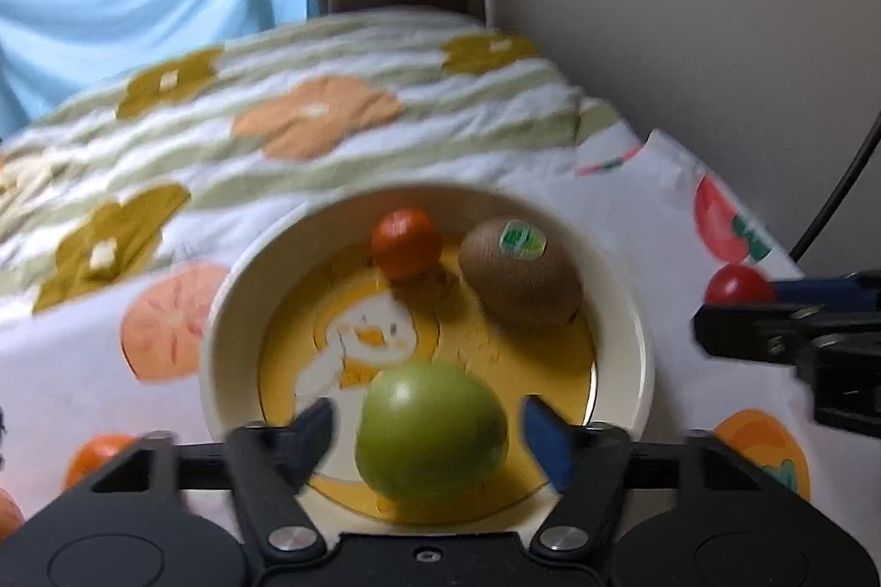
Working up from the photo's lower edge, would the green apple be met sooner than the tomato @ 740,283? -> yes
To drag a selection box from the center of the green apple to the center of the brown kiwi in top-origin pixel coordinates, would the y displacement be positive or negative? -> negative
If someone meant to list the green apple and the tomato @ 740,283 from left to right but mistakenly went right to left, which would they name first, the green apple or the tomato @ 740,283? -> the tomato
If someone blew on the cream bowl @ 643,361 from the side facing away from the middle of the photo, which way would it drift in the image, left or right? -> left
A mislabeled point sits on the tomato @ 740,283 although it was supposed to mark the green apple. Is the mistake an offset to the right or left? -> right
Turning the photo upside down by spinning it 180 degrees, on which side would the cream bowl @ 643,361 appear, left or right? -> left
